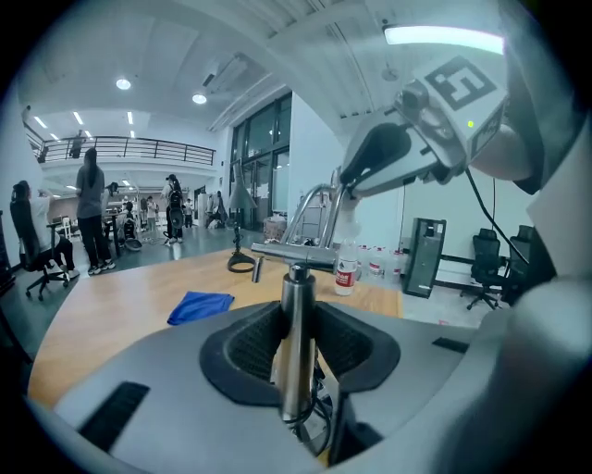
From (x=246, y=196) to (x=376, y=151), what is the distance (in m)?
0.564

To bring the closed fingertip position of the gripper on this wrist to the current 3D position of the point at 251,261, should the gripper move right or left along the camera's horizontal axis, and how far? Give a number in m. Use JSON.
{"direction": "left", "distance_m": 0.240}

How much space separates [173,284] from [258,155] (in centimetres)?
462.3

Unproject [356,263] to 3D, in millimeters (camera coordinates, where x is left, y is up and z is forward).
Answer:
(-202, -94, 439)

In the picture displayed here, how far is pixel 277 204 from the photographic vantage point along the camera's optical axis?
3.911 metres

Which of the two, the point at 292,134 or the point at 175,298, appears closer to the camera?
the point at 175,298

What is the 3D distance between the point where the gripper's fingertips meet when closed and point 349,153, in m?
0.168

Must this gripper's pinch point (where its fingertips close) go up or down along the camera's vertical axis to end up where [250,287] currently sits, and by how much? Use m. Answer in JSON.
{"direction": "down", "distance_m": 0.136}

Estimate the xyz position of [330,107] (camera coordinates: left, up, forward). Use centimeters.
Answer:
(-59.0, 216.4, 185.0)

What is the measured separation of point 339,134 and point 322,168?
792mm

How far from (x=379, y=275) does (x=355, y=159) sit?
8.507 feet

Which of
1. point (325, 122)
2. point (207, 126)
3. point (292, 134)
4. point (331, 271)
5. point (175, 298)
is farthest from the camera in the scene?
point (207, 126)

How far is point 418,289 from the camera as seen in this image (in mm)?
1559

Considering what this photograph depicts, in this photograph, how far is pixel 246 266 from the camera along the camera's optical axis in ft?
2.157

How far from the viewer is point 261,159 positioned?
4.079 metres

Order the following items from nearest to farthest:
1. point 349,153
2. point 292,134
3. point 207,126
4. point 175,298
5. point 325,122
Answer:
point 349,153, point 175,298, point 325,122, point 292,134, point 207,126

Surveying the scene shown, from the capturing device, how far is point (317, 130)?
8.538 feet

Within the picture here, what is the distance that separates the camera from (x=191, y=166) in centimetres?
438.0

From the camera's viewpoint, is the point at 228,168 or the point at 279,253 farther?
the point at 228,168

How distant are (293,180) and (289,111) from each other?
92.41 inches

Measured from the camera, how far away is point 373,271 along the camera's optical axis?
7.385 feet

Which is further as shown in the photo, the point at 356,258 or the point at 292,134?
the point at 292,134

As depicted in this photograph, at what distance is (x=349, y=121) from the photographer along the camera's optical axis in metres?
2.212

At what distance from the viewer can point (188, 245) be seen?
2626 mm

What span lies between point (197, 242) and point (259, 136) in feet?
12.380

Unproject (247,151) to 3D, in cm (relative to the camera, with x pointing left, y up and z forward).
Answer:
(172.5, 298.5, 439.9)

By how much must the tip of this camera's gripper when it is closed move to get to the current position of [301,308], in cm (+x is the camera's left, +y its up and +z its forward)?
(0.4, 0.0, -1.5)
